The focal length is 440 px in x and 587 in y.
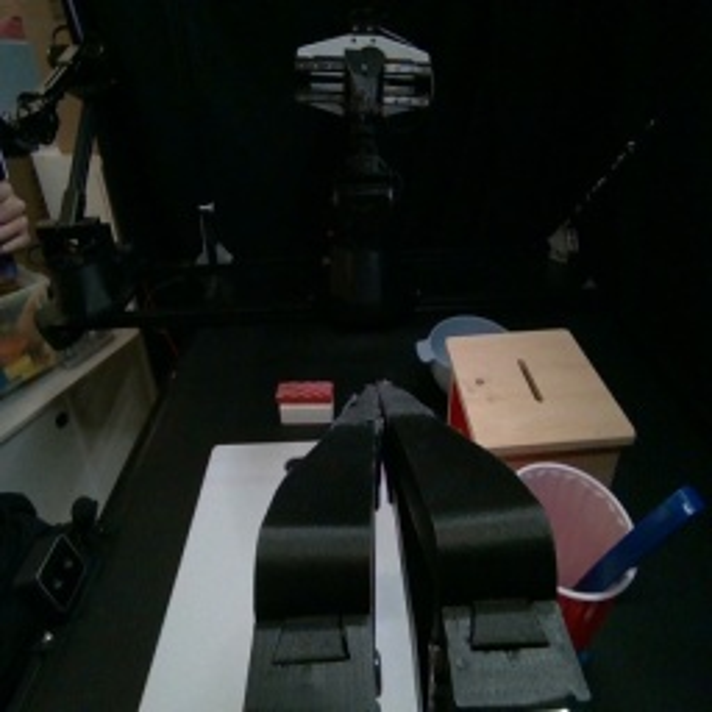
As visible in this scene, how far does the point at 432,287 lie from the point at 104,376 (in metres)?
0.895

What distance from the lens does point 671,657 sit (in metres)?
0.368

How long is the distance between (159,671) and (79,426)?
0.912 metres

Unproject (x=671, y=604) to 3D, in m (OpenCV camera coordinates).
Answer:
(0.291, 0.173, 0.401)

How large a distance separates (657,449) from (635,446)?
0.086 ft

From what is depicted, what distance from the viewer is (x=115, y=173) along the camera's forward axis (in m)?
0.873

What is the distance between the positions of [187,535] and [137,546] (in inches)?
2.00

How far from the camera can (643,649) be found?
1.223ft

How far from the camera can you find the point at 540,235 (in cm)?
96.5

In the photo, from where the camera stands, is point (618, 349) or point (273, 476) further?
point (618, 349)

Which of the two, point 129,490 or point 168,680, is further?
point 129,490

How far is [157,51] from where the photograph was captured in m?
0.807

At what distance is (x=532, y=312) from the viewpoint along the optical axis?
0.780m

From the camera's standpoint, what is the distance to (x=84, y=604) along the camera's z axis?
405 millimetres

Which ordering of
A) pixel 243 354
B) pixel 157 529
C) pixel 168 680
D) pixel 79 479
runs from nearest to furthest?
pixel 168 680, pixel 157 529, pixel 243 354, pixel 79 479

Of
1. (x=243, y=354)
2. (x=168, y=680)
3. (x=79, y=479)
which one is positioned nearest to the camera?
(x=168, y=680)

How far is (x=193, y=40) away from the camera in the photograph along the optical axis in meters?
0.804

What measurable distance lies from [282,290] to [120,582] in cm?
49.9

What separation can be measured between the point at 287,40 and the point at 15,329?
764 mm

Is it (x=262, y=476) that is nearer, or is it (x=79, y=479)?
(x=262, y=476)

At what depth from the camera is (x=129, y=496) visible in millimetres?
496

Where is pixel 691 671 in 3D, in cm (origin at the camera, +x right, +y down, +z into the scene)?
(27.7, 19.7, 36.1)

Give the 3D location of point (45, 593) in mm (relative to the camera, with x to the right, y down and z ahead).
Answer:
(-271, 154, 373)
